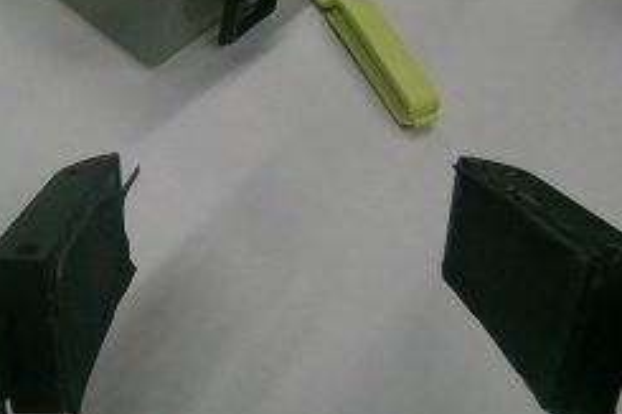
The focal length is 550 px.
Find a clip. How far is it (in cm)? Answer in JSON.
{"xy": [379, 72], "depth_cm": 18.7}
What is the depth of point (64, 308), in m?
0.070
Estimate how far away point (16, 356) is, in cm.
6.9
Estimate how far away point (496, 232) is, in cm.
8.8
